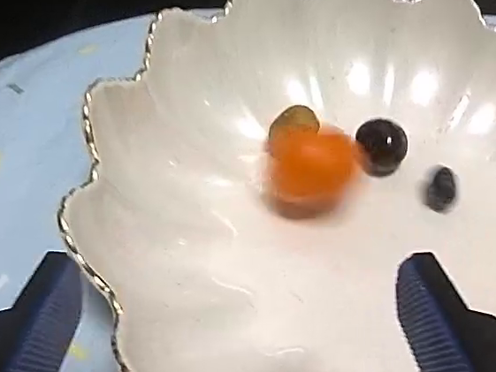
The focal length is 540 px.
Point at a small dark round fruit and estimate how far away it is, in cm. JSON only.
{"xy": [379, 138], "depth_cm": 26.9}
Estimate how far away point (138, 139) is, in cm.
23.9
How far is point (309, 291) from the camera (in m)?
0.232
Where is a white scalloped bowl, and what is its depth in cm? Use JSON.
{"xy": [256, 326], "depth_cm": 21.6}
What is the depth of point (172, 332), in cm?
19.1
